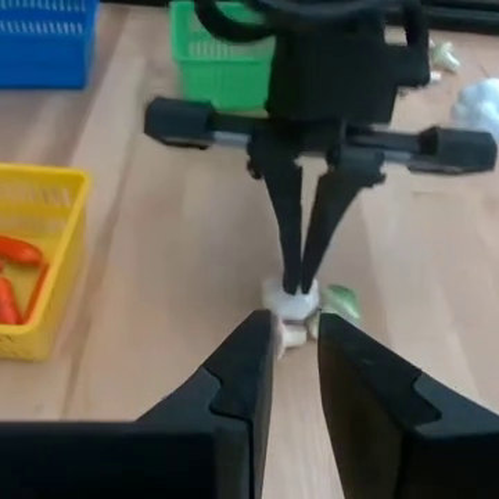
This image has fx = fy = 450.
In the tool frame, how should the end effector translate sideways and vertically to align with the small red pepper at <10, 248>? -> 168 mm left / 42 mm down
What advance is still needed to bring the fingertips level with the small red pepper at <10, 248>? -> 171 mm
